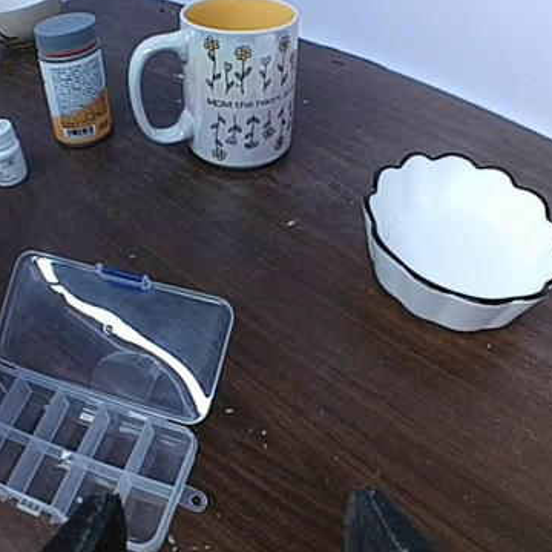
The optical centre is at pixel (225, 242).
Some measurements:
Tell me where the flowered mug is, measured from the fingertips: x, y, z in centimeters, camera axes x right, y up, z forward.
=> [1.0, 16.4, 26.1]
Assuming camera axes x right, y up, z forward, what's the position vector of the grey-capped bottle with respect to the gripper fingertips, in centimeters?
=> [-12.4, 18.4, 30.1]
